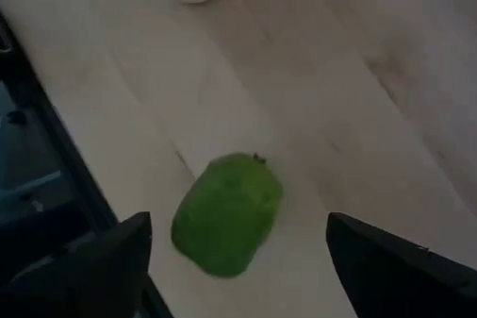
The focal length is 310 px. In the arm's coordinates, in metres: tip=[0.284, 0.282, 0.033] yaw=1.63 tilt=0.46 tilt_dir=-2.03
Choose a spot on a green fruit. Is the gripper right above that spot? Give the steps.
Green fruit: pixel (227, 213)
Spot straight below the gripper: (249, 219)
Offset right in the picture ≈ -0.007 m
Offset up in the picture ≈ 0.002 m
Picture right, in the arm's axes = (cos(yaw), sin(yaw)) = (cos(1.63), sin(1.63)) = (-0.059, 0.998)
Picture up, in the arm's axes = (-sin(yaw), cos(yaw)) = (-0.998, -0.059)
Move = offset right × picture right + offset up × picture up = -0.007 × (-0.059, 0.998) + 0.002 × (-0.998, -0.059) = (-0.002, -0.007) m
Target = tip + move = (0.284, 0.282) + (-0.002, -0.007) = (0.282, 0.275) m
Length of the move = √((-0.002)² + (-0.007)²) = 0.007 m
Lined up (within 0.02 m)? 0.007 < 0.02, so yes
